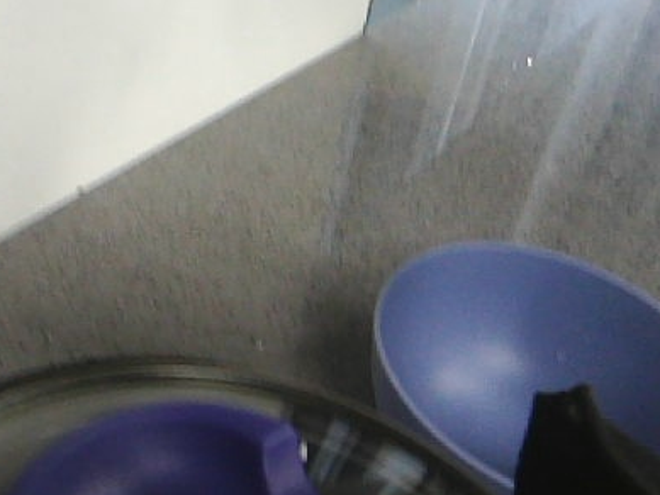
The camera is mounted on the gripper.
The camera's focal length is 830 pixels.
Input: Estimate how far the surface at 107,185 lies from the surface at 119,19 in the physical scene. Reply in plain English.
Output: The distance from the surface at 119,19 to the surface at 107,185 is 104 mm.
Input: Order the surface at 14,397 and the surface at 107,185 by distance to the camera: which is closest? Reply in plain English.
Output: Between the surface at 14,397 and the surface at 107,185, the one closer to the camera is the surface at 14,397.
Input: Is it the surface at 492,192 or the surface at 119,19 that's farther from the camera? Reply in plain English.
Output: When the surface at 492,192 and the surface at 119,19 are compared by camera distance, the farther is the surface at 492,192.
Input: Please report the distance between the lens and the surface at 467,280. Reply in plain English.
Output: In this image, the depth of the surface at 467,280 is roughly 422 mm.
